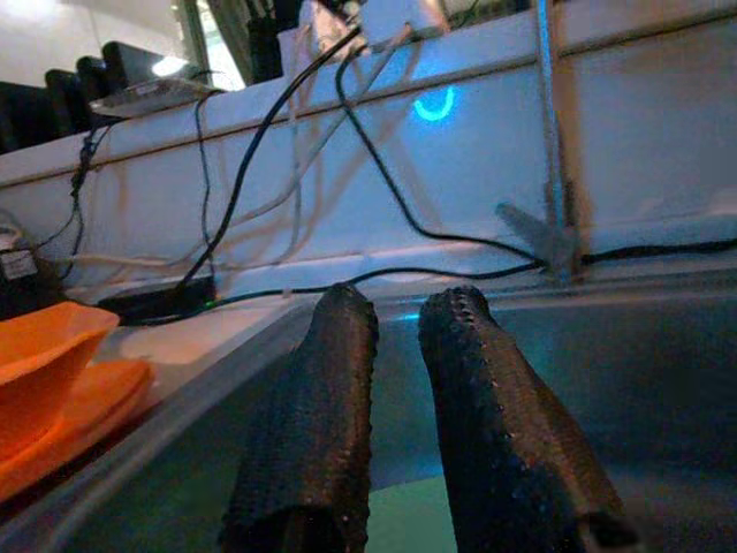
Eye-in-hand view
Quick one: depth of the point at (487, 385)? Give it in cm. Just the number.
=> 6.7
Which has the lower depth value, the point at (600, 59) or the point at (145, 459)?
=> point at (145, 459)
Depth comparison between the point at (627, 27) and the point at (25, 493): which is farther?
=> point at (627, 27)
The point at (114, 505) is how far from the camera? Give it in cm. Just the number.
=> 20.3
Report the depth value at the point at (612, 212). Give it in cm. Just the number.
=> 41.5
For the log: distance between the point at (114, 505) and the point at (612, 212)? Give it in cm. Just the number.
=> 42.8
